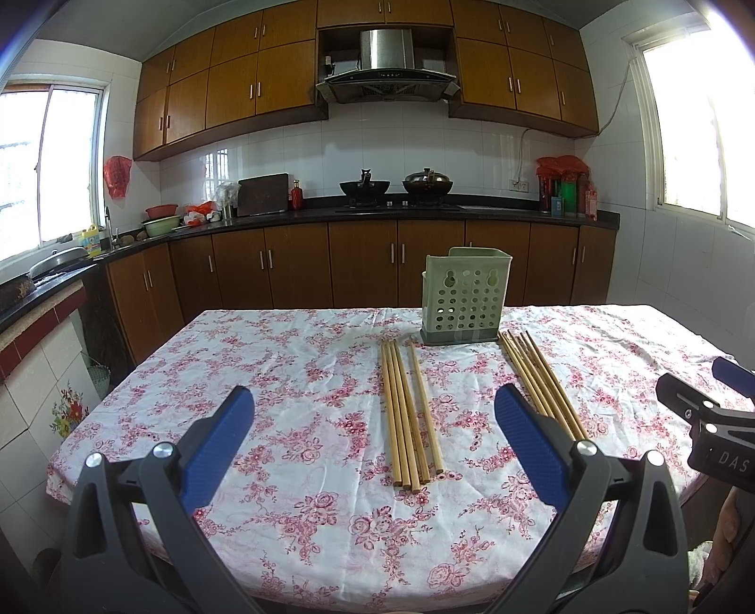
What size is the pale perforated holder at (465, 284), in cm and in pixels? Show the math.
True size ~ 15.6 cm
Edges: (464, 343), (467, 247)
Size in pixels = sqrt((467 - 464)**2 + (343 - 247)**2) = 96 px
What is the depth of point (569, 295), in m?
1.64
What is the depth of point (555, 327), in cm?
49.0
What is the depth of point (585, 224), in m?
1.46
